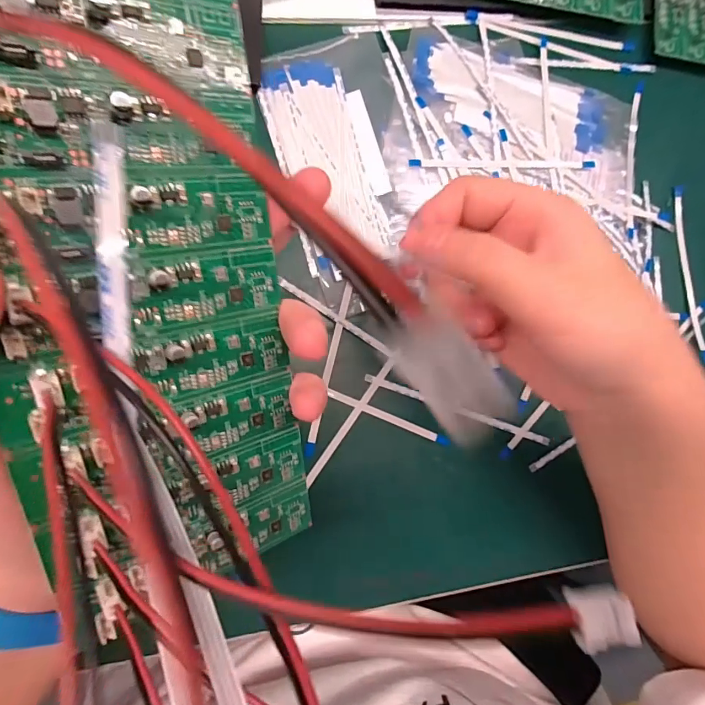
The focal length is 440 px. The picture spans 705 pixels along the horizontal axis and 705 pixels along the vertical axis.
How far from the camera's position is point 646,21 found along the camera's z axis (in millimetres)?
298

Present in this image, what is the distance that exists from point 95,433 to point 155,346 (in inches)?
1.13

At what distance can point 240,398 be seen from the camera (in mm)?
147

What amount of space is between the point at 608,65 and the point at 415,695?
0.396 metres

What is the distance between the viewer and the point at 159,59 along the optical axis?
0.386 ft

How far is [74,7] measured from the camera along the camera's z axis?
0.105 m

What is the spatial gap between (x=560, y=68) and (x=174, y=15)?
27.3cm

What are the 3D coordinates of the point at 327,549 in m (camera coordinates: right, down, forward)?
(-0.014, 0.111, 0.248)

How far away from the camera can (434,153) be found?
0.262 metres

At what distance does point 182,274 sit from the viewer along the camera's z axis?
128 mm

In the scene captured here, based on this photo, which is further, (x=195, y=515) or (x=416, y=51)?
(x=416, y=51)

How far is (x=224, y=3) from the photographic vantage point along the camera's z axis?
124 mm

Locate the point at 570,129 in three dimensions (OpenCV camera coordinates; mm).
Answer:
(141, -144, 283)

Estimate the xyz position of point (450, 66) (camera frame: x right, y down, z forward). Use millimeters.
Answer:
(61, -178, 272)

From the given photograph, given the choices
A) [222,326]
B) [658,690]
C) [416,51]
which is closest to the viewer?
[222,326]

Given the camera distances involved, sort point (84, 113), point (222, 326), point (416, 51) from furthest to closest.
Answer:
point (416, 51) > point (222, 326) > point (84, 113)

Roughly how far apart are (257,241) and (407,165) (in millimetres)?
155

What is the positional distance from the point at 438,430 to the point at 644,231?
18.9cm

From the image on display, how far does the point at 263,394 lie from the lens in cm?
15.2

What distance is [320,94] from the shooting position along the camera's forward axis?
262 mm

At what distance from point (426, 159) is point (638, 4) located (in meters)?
0.192

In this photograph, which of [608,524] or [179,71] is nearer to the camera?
[179,71]

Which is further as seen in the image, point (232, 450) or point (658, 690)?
point (658, 690)
